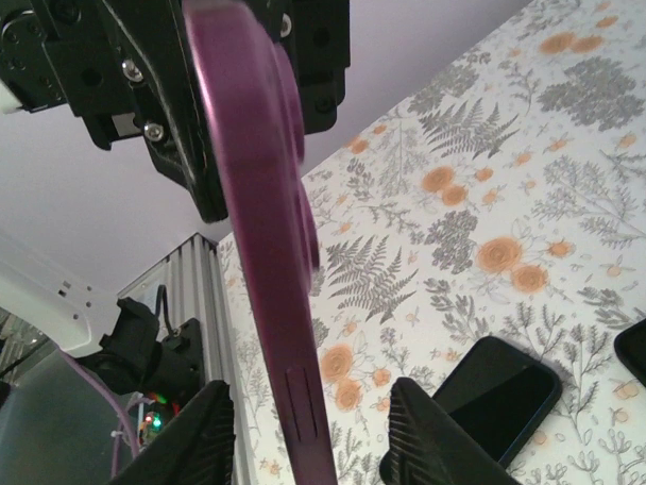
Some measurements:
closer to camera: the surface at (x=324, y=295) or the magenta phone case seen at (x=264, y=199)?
The magenta phone case seen at (x=264, y=199)
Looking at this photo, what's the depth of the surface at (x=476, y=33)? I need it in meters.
0.745 meters
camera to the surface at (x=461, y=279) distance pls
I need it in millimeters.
454 millimeters
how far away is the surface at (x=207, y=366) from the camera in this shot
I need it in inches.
23.1 inches
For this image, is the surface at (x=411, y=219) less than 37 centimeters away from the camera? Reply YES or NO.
NO
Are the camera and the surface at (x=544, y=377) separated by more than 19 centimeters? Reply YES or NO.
YES
